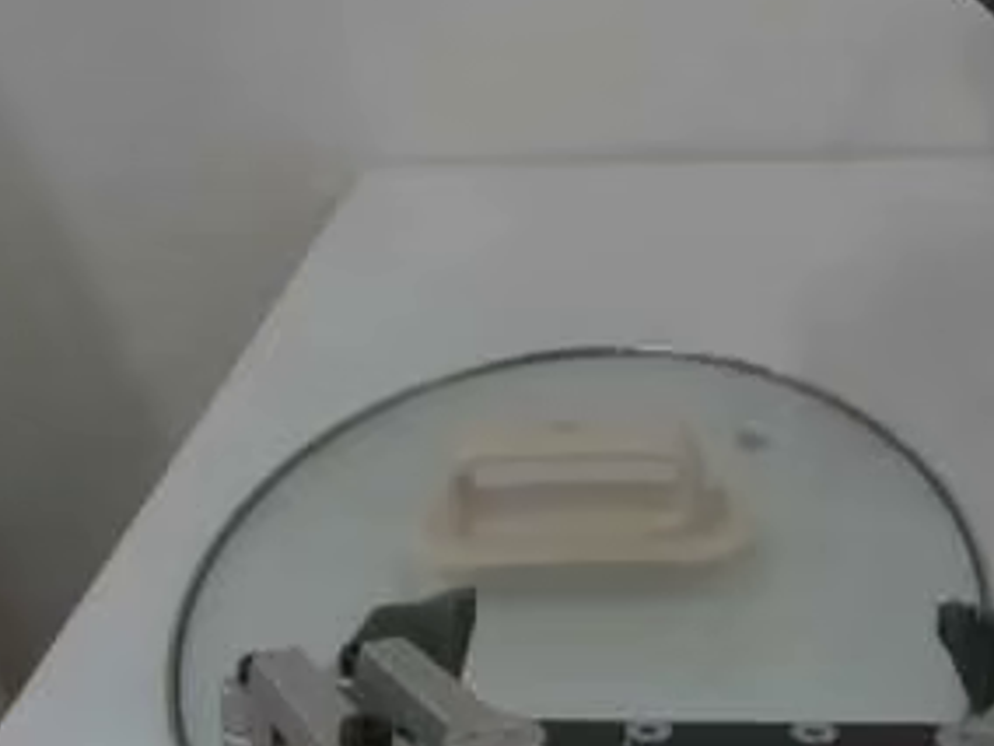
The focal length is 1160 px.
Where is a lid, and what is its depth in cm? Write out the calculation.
Location: (726, 614)
Edge pixels: (196, 580), (960, 518)
Apparent size = √((960 - 196)² + (580 - 518)²) = 767 px
Physical size ≈ 28.8 cm
Distance = focal length · physical size / apparent size = 1160 · 28.8 / 767 = 43.6 cm
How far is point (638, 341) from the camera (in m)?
0.546
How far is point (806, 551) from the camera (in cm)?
42.6
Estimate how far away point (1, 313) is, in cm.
79.5
